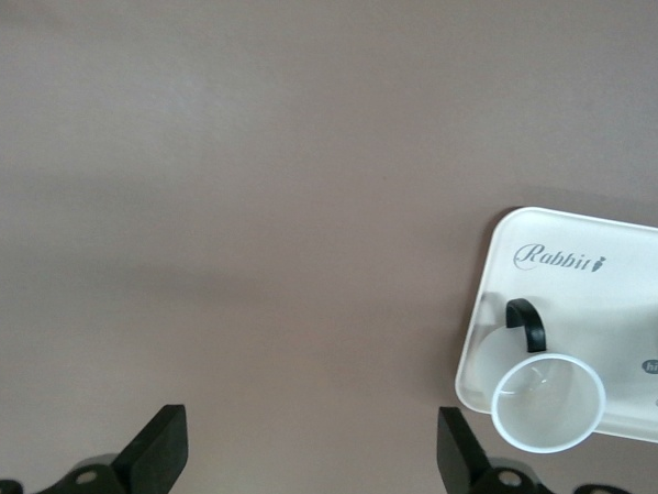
1. If the camera wanted to lean toward the tray @ (x=604, y=281), which way would it lean, left or right?
A: left B: right
B
2. If y increases upward from the bottom of the image, is the y of the cup minus the y of the black handle positive or negative?
A: negative B: positive
A
3. If you stood in front of the camera looking at it, would the black handle be on your left?
A: no B: yes
B
